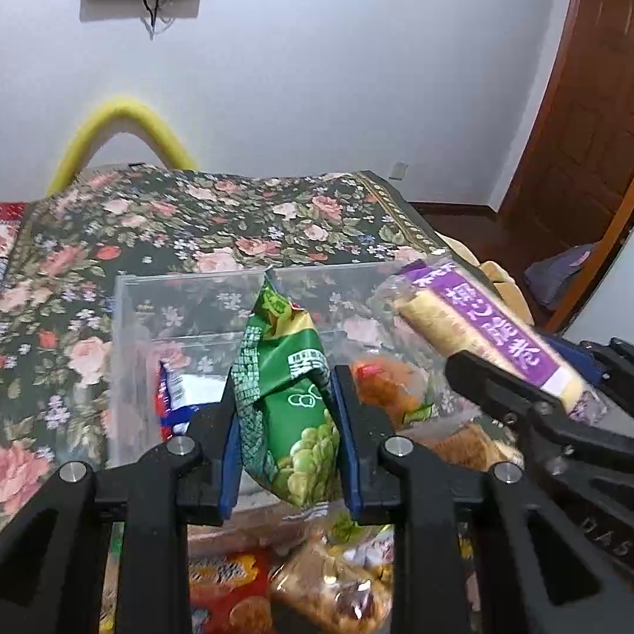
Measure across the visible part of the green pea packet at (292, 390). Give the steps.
Actual size ≈ 2.6 cm
Endpoints: (235, 398), (329, 386)
Apparent size = √((329 − 235)² + (398 − 386)²) = 95 px
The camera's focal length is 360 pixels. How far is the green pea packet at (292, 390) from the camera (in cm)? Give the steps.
Distance from the camera = focal length × actual size ÷ apparent size = 360 × 2.6 ÷ 95 = 9.9 cm
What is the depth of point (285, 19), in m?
1.06
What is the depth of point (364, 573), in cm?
16.4
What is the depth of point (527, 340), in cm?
13.3
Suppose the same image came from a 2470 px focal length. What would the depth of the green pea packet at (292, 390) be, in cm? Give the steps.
Distance from the camera = focal length × actual size ÷ apparent size = 2470 × 2.6 ÷ 95 = 67.6 cm
